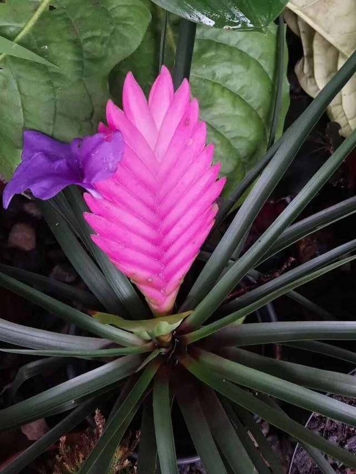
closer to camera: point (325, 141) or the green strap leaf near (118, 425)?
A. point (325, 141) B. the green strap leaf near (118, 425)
B
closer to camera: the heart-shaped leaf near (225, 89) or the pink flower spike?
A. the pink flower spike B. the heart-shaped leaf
A
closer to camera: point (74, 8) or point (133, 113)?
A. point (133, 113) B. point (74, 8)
A
